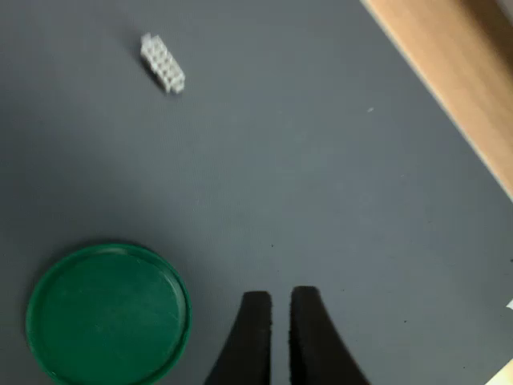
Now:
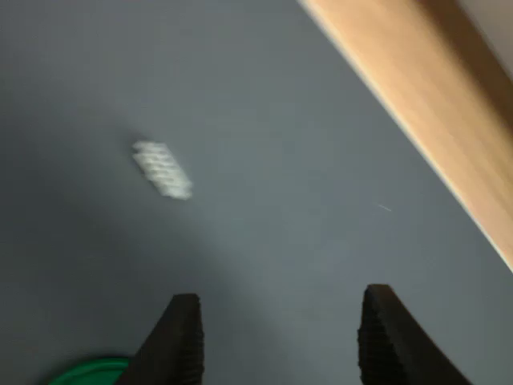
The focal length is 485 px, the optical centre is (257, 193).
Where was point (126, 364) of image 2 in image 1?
on the gripper
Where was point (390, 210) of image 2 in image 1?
[372, 115]
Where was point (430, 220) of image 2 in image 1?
[410, 125]
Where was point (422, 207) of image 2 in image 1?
[402, 113]
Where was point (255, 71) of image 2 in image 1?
out of view
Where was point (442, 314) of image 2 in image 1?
[421, 214]
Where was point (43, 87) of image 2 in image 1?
out of view
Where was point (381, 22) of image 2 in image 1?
out of view
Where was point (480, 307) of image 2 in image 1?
[458, 209]
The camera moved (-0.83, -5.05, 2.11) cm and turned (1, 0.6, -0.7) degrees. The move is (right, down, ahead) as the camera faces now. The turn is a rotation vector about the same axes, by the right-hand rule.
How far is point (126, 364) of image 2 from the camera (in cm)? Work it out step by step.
Same point in image 1: it moves with the camera, so can't triangulate
Depth ~ 8.7 cm
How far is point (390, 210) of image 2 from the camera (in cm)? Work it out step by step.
Same point in image 1: (372, 115)
Lens distortion: small
With the camera's turn undone = (372, 115) rotated by (-1, -0.6, 0.7) degrees = (367, 125)
Shift in y = 125 - 210 = -85 px
Pixels from centre = 125 - 193 = -68 px
Depth = (focal length * move down - pixels from centre * move ahead) / shift = (485 * (-5.05) - (-68) * 2.11) / (-85) = (-2449.25 - (-143.48)) / (-85) = -2305.77 / (-85) = 27.1 cm
